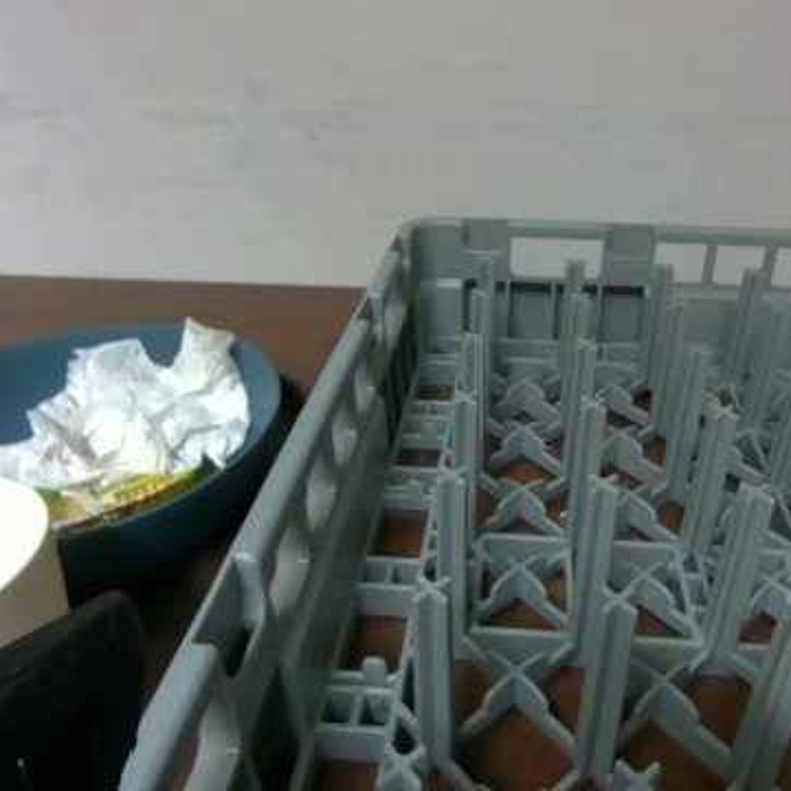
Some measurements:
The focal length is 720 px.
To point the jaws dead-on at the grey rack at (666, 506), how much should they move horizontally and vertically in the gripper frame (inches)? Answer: Move 3.7 inches to the right and 5.3 inches down.
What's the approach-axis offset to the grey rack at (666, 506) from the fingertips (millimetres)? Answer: The grey rack at (666, 506) is 239 millimetres ahead.
